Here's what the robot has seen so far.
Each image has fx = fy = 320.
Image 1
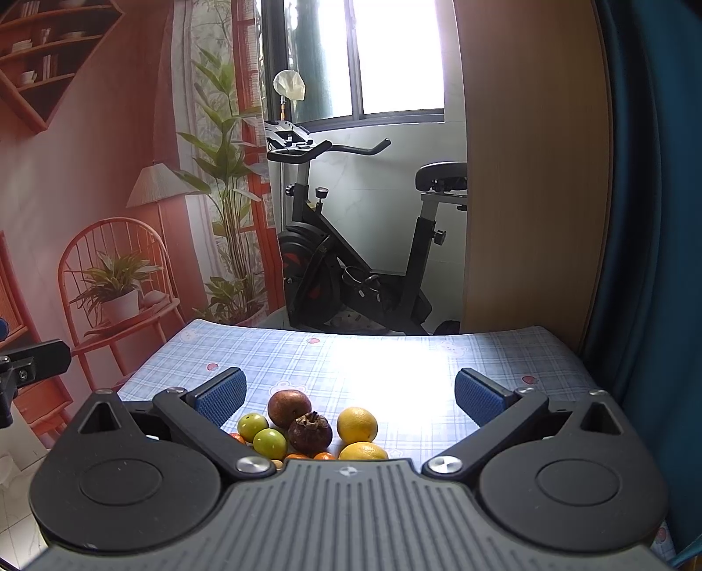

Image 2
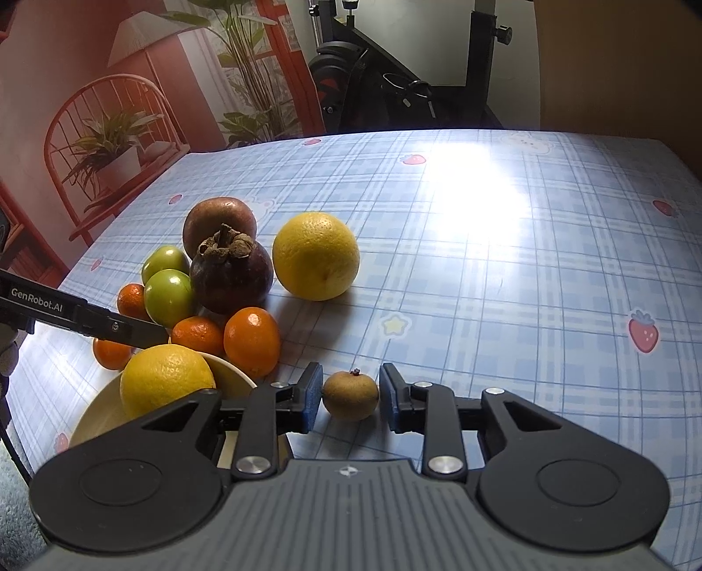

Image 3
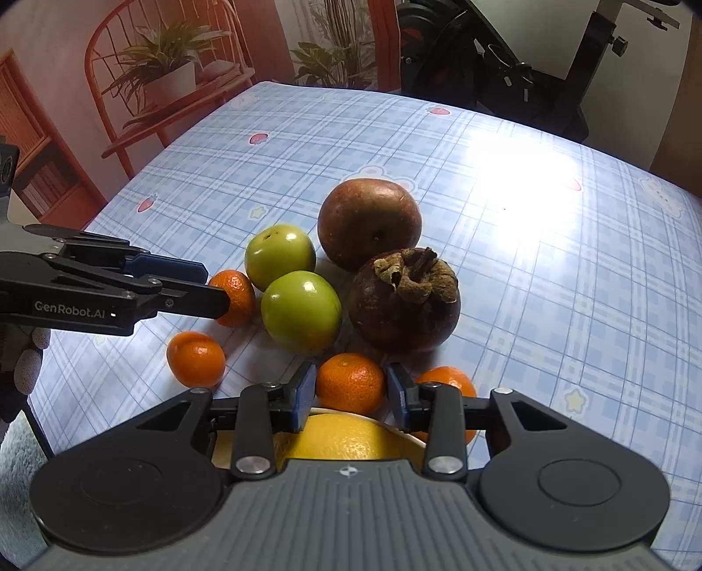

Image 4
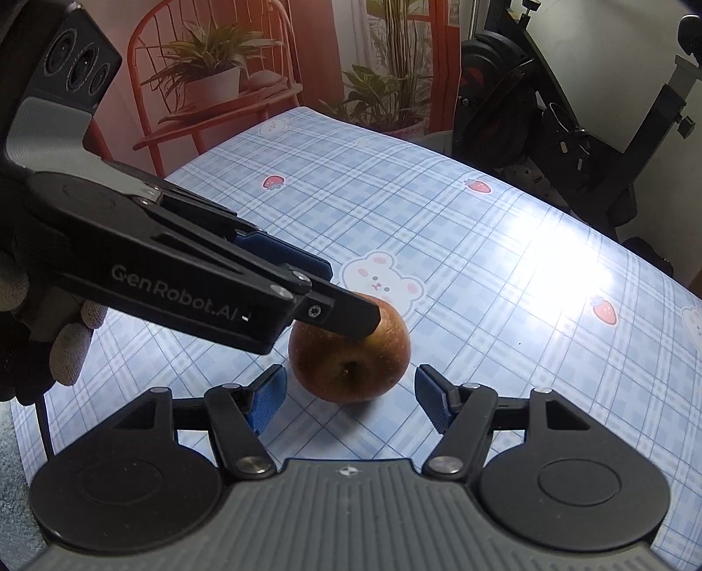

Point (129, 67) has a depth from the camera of 487 mm.
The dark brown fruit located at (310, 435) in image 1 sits 394 mm from the camera.
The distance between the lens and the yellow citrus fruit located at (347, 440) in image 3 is 118 mm.
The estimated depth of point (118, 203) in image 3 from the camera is 351 mm.
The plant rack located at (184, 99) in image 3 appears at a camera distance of 649 mm.
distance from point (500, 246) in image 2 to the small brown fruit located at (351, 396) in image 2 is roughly 157 mm
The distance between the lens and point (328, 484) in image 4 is 52 mm.
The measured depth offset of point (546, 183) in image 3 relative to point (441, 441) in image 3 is 182 mm.
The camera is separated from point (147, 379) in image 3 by 202 mm.
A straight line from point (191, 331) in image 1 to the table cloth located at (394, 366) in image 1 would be 497 mm long.
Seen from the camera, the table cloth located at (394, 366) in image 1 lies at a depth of 583 mm.
